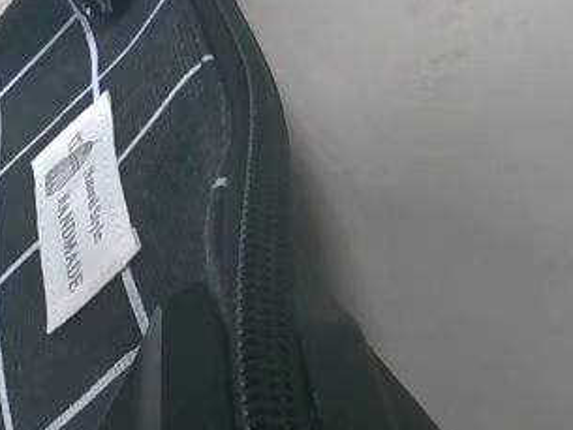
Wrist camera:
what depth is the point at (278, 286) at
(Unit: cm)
~8.5 cm
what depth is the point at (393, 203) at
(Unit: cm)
~11.7 cm
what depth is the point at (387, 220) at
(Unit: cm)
~11.6 cm
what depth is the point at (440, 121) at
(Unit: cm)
~11.9 cm
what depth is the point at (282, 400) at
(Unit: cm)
~6.8 cm
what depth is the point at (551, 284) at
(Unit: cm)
~9.9 cm
